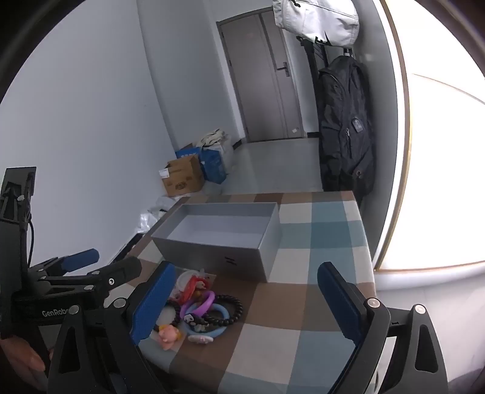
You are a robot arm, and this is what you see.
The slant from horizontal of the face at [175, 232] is 87 deg.
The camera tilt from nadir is 62 deg.
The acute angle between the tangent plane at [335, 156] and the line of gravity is 5 deg.
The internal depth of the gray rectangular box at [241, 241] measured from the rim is 5.9 cm.
